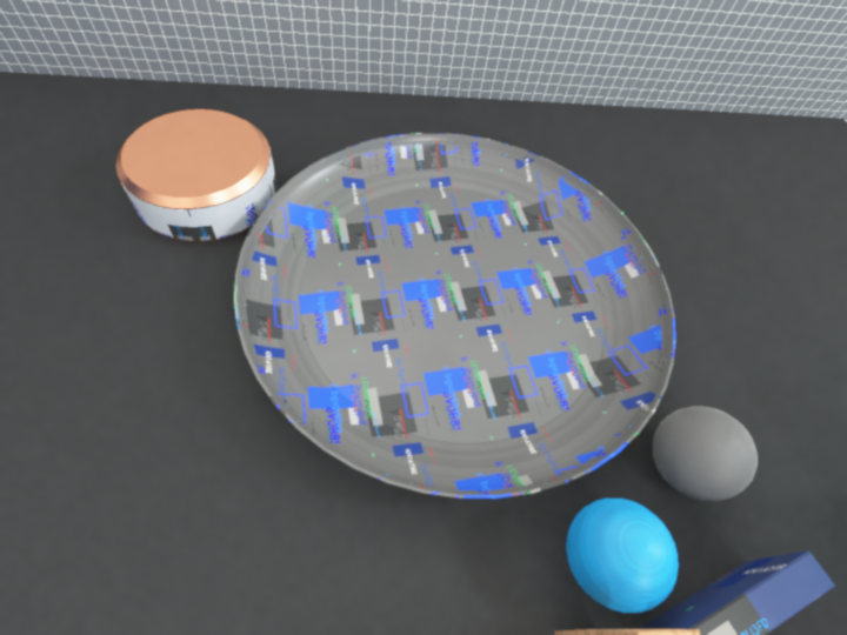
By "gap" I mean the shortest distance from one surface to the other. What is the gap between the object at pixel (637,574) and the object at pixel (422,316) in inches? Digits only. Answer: 0.5
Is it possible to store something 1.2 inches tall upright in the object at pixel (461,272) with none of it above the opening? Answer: no
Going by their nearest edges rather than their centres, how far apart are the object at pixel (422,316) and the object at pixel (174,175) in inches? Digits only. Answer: 0.3
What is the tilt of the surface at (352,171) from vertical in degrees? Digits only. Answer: 56
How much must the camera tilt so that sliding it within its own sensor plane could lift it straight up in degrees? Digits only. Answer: 57
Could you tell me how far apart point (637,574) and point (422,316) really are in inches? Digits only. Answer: 6.2
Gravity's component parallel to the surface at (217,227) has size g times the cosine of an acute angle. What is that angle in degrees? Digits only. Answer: 0
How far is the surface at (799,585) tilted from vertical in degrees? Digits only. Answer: 90
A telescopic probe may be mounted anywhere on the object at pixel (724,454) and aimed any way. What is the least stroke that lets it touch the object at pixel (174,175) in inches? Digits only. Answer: 9.9
